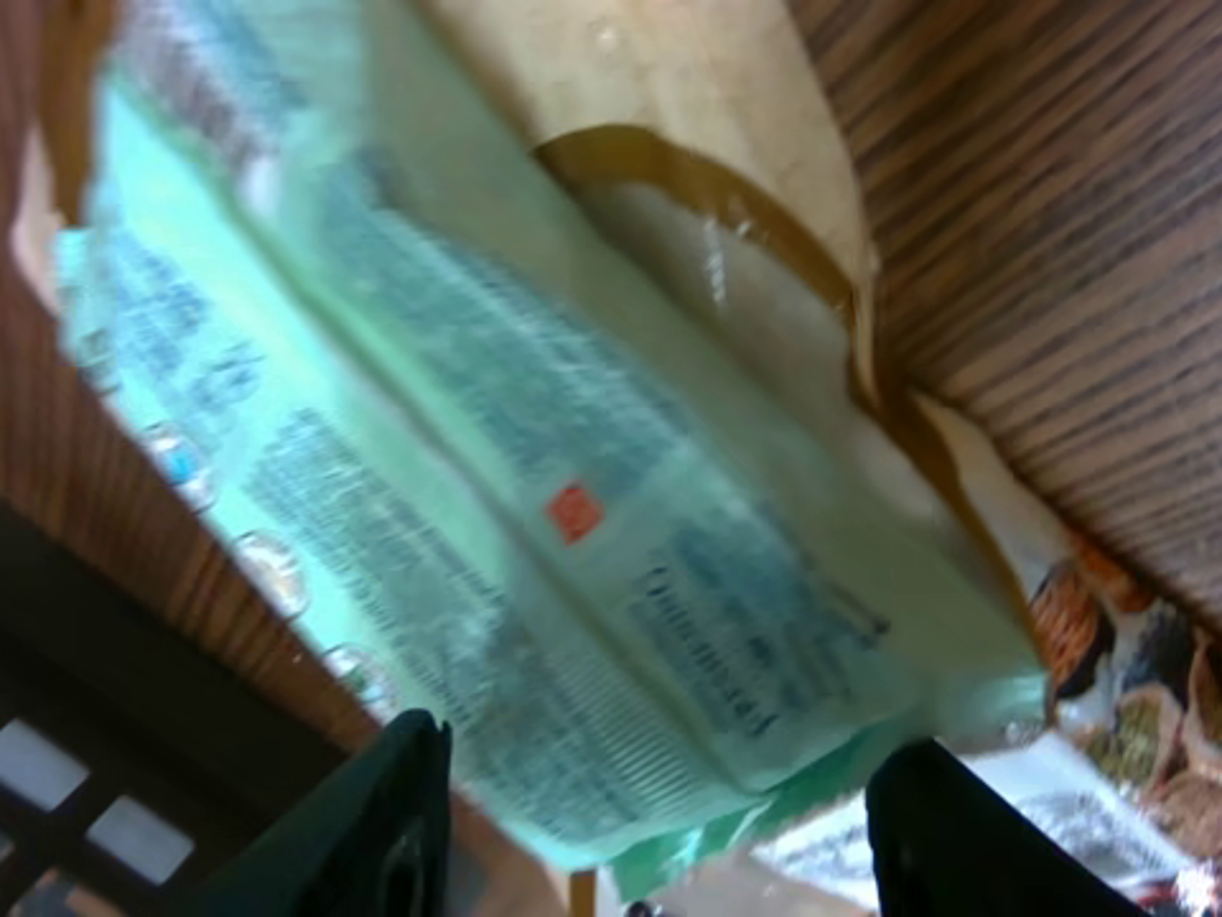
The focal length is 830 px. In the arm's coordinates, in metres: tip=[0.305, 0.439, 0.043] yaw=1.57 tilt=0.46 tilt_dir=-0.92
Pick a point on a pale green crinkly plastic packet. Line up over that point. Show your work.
Pale green crinkly plastic packet: at (571, 551)
Going straight down, the gripper lands at: (678, 758)
Error right in the picture ≈ -0.016 m
Error up in the picture ≈ 0.020 m
Picture right, in the arm's axes = (cos(yaw), sin(yaw)) = (cos(1.57), sin(1.57)) = (0.001, 1.000)
Picture up, in the arm's axes = (-sin(yaw), cos(yaw)) = (-1.000, 0.001)
Move = error right × picture right + error up × picture up = -0.016 × (0.001, 1.000) + 0.020 × (-1.000, 0.001) = (-0.020, -0.016) m
Target = tip + move = (0.305, 0.439) + (-0.020, -0.016) = (0.285, 0.423) m
Length of the move = √((-0.020)² + (-0.016)²) = 0.026 m
Already lined up (within 0.02 m)? 0.026 ≥ 0.02, so no
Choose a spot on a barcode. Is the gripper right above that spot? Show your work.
Barcode: at (159, 47)
Going straight down, the gripper lands at: (678, 758)
Error right in the picture ≈ -0.069 m
Error up in the picture ≈ 0.064 m
Picture right, in the arm's axes = (cos(yaw), sin(yaw)) = (cos(1.57), sin(1.57)) = (0.001, 1.000)
Picture up, in the arm's axes = (-sin(yaw), cos(yaw)) = (-1.000, 0.001)
Move = error right × picture right + error up × picture up = -0.069 × (0.001, 1.000) + 0.064 × (-1.000, 0.001) = (-0.064, -0.069) m
Target = tip + move = (0.305, 0.439) + (-0.064, -0.069) = (0.241, 0.370) m
Length of the move = √((-0.064)² + (-0.069)²) = 0.094 m
Lined up (within 0.02 m)? 0.094 ≥ 0.02, so no
